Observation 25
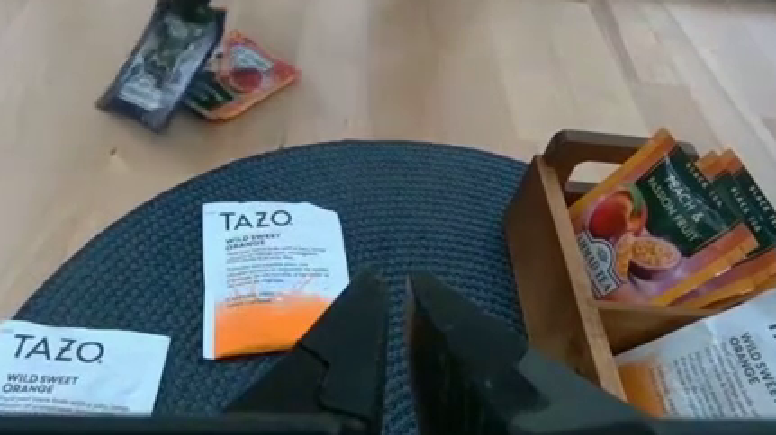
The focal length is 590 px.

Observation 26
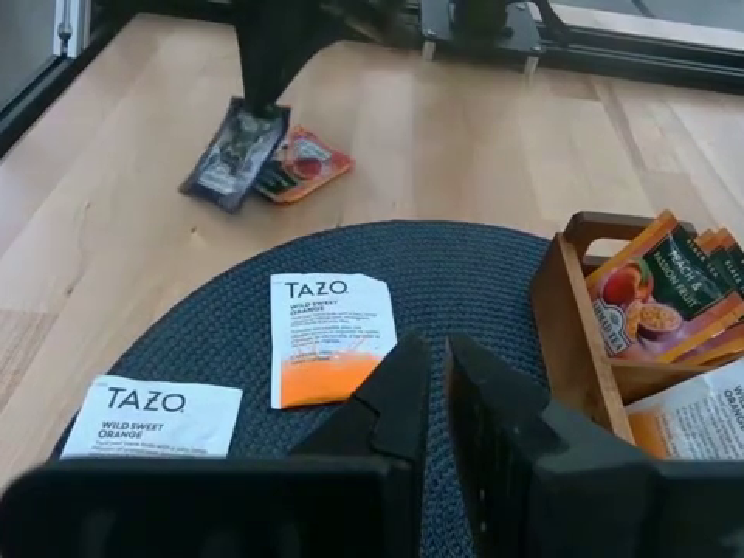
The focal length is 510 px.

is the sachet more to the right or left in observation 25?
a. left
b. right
a
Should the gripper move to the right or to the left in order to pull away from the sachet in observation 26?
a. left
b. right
b
